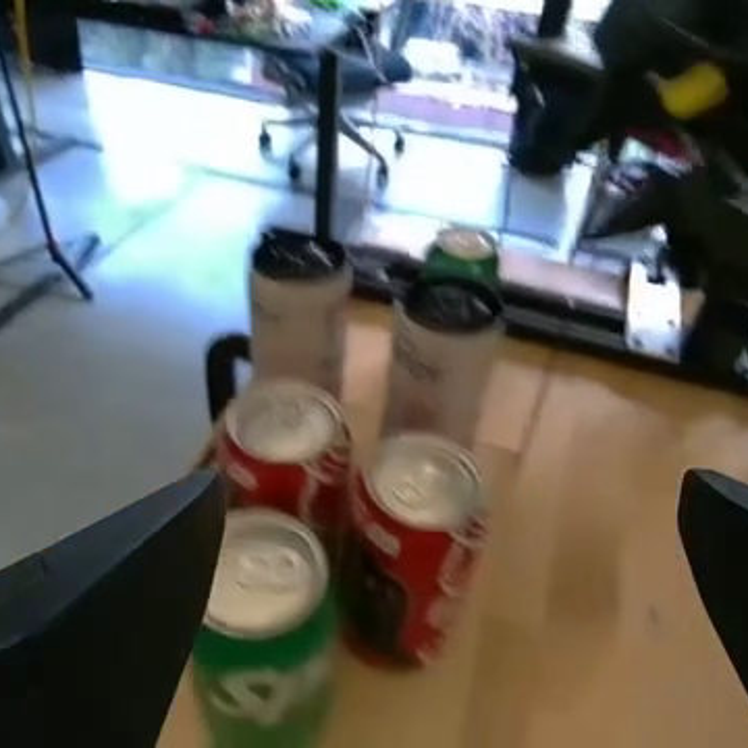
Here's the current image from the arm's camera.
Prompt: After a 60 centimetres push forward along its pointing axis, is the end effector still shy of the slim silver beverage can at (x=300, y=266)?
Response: no

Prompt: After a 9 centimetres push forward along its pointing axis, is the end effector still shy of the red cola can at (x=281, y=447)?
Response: yes

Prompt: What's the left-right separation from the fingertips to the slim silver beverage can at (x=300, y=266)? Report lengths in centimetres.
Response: Estimate: 5.6 centimetres left.

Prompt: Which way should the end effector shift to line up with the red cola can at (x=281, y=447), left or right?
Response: Left.

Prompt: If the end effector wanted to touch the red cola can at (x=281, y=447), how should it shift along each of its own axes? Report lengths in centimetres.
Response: It's 5.7 centimetres left, 7.9 centimetres down and 18.4 centimetres forward in the gripper's frame.

